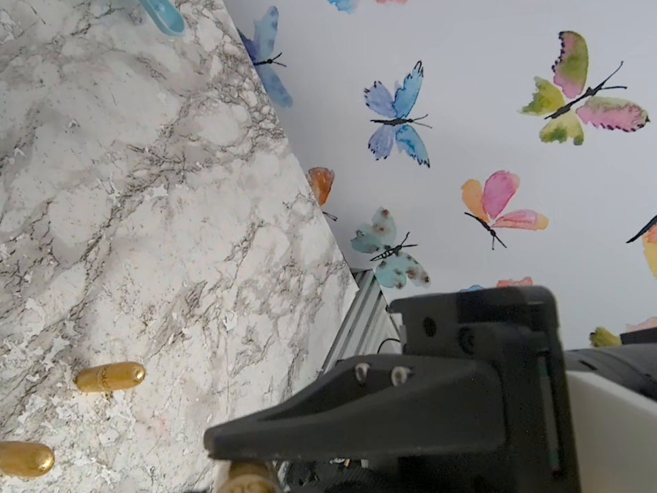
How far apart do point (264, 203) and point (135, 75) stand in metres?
0.225

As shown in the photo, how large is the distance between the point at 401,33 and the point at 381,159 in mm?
173

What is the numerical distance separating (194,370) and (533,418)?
1.191 ft

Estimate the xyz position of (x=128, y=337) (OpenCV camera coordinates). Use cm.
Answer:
(-17.8, 7.6, 37.7)

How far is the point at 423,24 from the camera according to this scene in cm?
64.4

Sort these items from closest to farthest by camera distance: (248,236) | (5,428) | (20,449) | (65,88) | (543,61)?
(20,449) → (5,428) → (65,88) → (248,236) → (543,61)

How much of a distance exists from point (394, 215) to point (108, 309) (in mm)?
521

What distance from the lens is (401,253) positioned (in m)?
0.815

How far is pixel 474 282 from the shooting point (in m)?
0.798

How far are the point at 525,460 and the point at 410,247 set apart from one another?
68.3 cm

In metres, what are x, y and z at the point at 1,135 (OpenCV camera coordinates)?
(-0.254, -0.081, 0.313)

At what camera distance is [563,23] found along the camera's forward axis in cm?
60.4

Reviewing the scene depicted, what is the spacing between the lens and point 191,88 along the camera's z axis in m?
0.525

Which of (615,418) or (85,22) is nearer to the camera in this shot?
(615,418)

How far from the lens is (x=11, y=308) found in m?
0.295

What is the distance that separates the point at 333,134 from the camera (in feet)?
2.469

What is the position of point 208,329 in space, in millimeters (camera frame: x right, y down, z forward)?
(-129, 82, 465)

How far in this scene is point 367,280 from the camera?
824mm

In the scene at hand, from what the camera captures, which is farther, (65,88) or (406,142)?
(406,142)

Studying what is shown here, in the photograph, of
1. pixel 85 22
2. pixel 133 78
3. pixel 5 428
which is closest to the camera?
pixel 5 428

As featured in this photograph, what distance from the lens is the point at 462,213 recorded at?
2.461ft

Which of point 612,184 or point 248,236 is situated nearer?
point 248,236

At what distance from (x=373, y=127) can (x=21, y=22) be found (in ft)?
1.636
